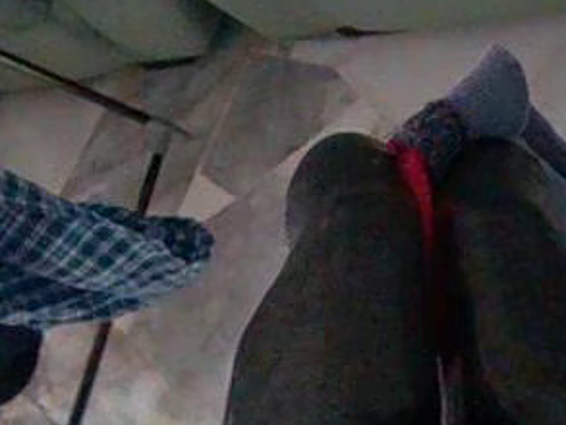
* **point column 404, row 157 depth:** 8.5 centimeters
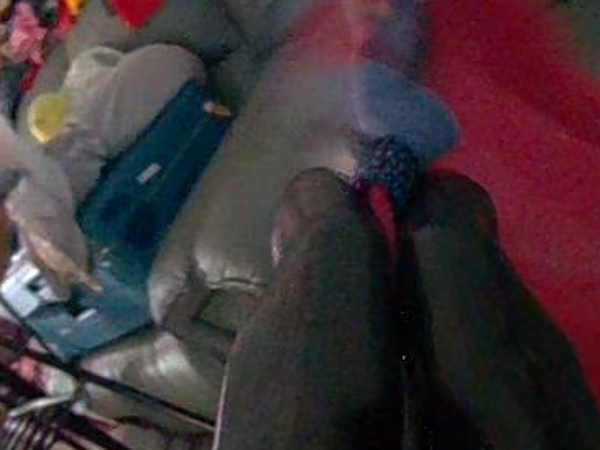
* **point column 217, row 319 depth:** 100.3 centimeters
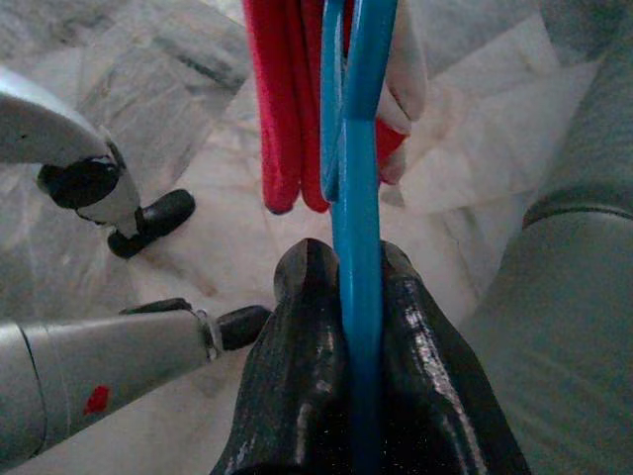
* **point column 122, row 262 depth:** 76.1 centimeters
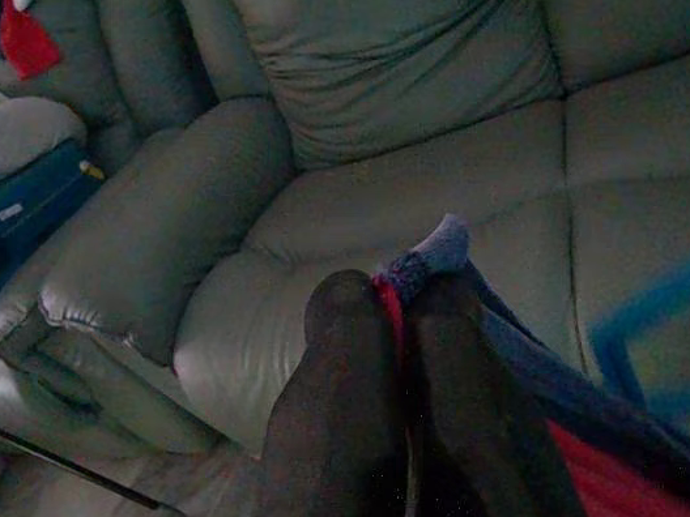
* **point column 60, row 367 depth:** 90.7 centimeters
